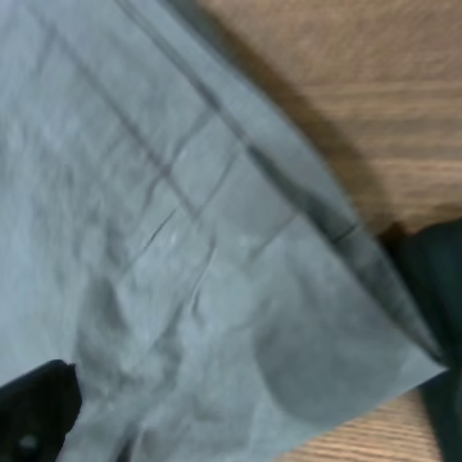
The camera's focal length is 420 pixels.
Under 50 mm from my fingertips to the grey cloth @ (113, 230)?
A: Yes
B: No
B
